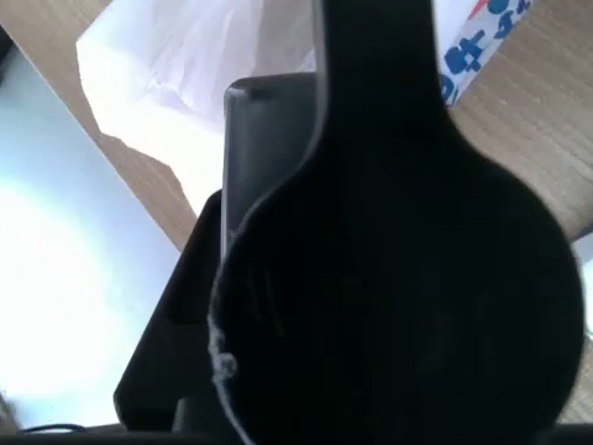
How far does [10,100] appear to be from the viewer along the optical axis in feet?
4.59

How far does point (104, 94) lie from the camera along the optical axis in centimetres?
21.0

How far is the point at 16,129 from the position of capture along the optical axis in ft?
4.54

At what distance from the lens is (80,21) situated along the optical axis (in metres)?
0.34

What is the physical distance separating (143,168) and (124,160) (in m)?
0.02

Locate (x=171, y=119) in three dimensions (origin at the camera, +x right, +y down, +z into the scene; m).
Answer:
(-0.067, -0.055, 0.211)

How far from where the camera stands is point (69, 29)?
0.35 metres

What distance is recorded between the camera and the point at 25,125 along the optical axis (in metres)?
1.37

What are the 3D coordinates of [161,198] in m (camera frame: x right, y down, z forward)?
(-0.107, -0.019, 0.312)

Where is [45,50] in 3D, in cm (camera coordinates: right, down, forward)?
(-24.0, -16.5, 36.2)

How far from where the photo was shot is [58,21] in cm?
35.5

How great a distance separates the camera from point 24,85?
1376 millimetres

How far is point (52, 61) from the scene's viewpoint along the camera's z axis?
35.8cm
